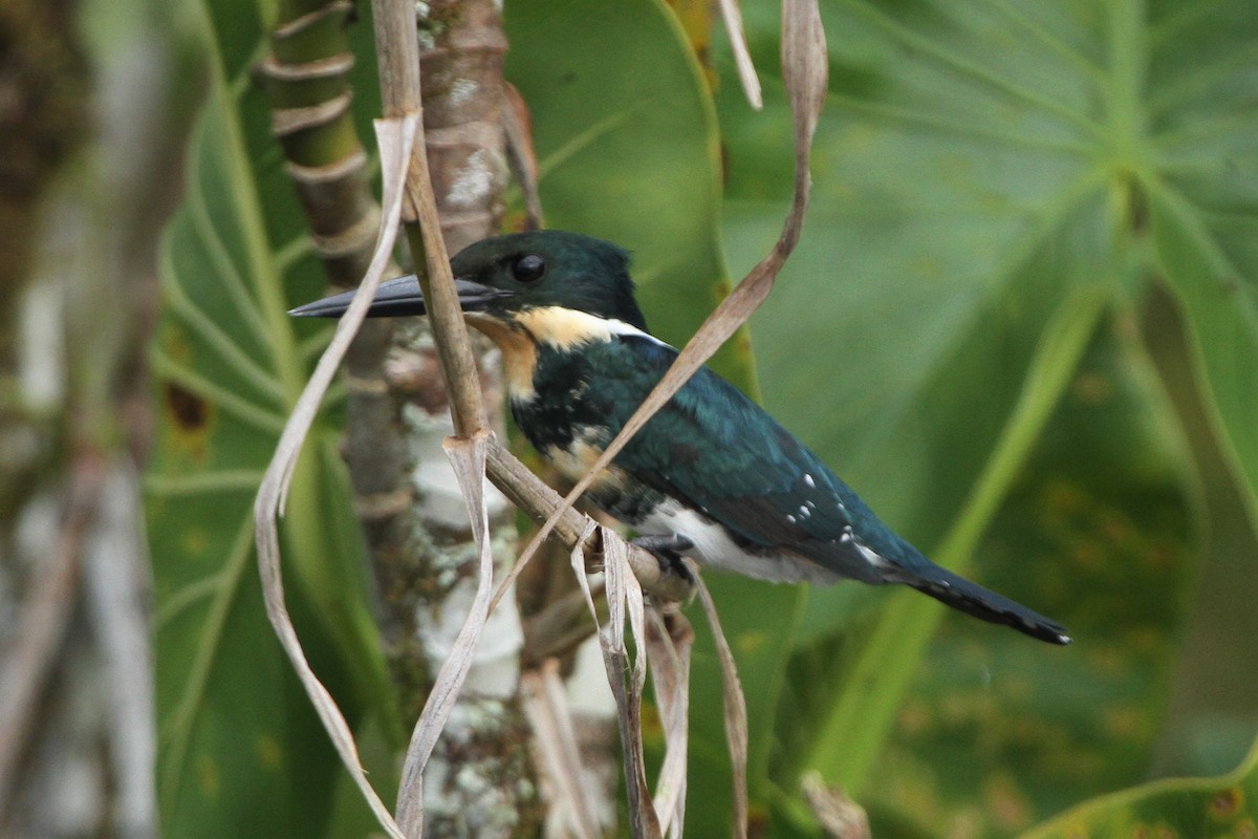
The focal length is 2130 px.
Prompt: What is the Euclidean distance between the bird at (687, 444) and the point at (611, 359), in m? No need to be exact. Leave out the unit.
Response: 0.03

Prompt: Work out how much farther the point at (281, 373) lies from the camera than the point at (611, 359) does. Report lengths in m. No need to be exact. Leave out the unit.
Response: 0.10

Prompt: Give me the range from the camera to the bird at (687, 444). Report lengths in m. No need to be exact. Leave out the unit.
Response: 0.49

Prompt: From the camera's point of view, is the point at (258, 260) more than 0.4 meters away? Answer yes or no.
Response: Yes.

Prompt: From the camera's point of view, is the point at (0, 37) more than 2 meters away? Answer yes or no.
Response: No.

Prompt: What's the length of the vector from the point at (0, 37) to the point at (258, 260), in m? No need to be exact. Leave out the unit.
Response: 0.12

